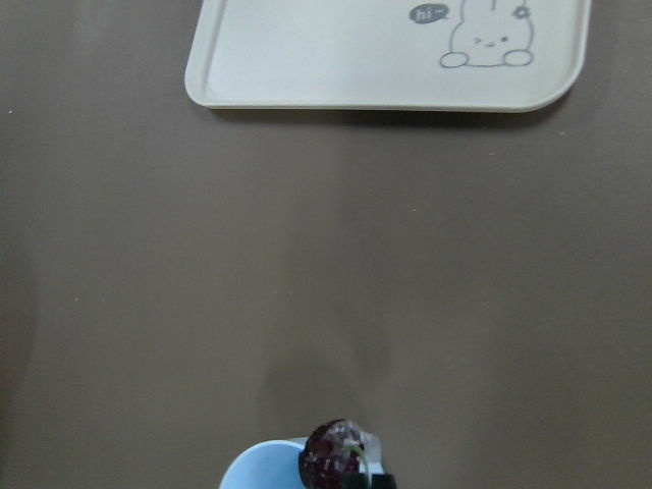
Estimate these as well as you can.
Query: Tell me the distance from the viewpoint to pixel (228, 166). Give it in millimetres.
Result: 385 mm
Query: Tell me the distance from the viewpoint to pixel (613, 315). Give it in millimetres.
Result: 258 mm
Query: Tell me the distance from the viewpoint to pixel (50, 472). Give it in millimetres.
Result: 394 mm
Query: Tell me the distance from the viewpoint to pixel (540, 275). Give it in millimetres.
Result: 276 mm
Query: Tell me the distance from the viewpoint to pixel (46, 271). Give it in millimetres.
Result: 445 mm
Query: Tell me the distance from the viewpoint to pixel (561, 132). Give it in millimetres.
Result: 288 mm
